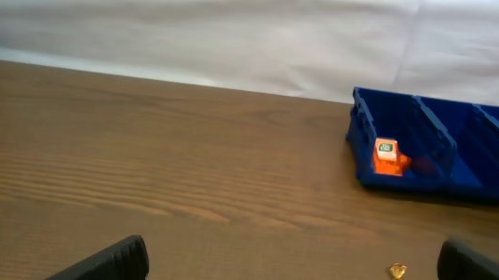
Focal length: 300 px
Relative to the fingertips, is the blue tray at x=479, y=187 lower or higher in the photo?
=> Higher
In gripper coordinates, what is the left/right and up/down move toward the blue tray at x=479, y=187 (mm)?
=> Right: 229 mm and down: 143 mm
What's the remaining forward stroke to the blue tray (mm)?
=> About 262 mm
